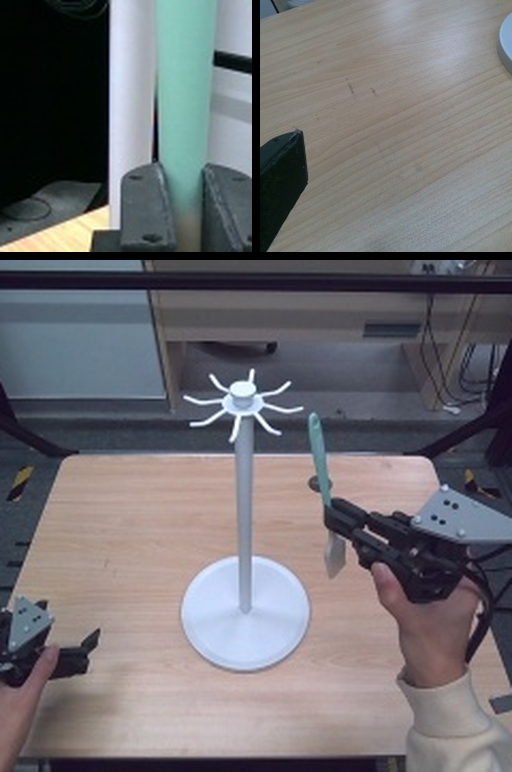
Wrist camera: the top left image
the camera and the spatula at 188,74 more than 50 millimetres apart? Yes
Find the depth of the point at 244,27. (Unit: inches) Approximately 67.6 inches.
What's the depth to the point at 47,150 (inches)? It's roughly 69.6 inches from the lens.
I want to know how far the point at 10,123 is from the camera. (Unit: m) Its depth is about 1.638 metres.
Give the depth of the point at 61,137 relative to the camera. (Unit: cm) Approximately 178.9 centimetres.
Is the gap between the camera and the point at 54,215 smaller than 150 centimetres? No
